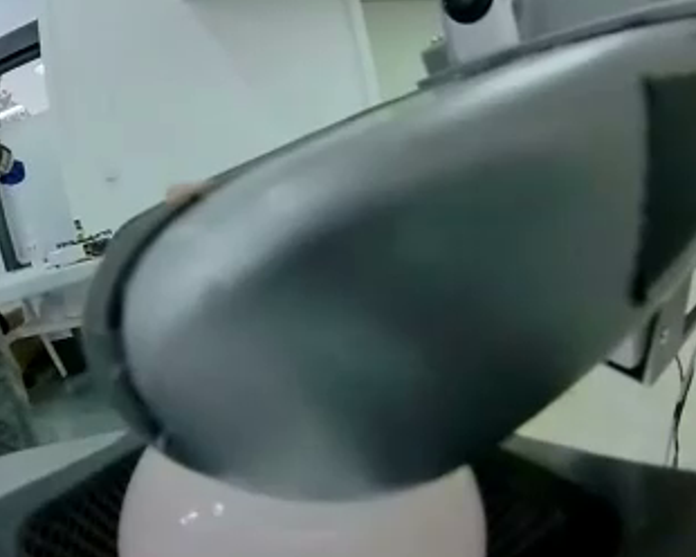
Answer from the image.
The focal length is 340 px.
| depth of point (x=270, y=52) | 7.0 ft |
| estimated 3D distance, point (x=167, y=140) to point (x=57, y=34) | 4.2 ft |
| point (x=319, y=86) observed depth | 7.6 ft |
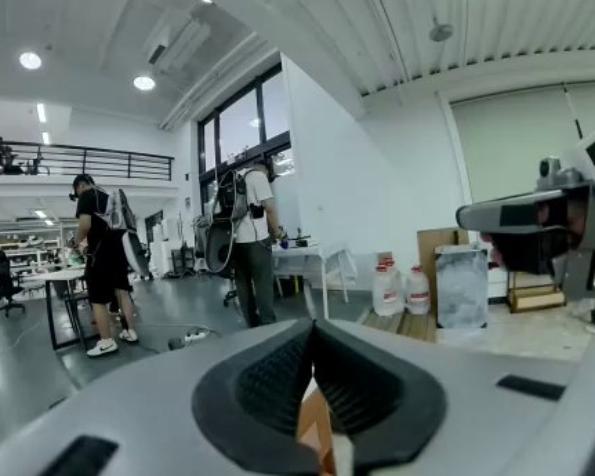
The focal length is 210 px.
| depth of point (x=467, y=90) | 5.8 ft |
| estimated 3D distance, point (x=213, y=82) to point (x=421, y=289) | 20.2 ft |
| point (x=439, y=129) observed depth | 6.9 ft |
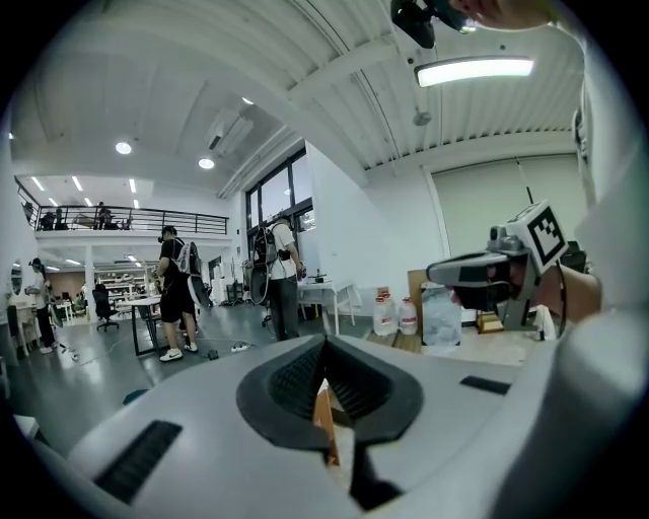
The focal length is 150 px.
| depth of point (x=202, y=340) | 6.5 ft |
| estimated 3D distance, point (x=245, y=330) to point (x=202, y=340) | 2.5 ft |
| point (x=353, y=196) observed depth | 9.6 ft |
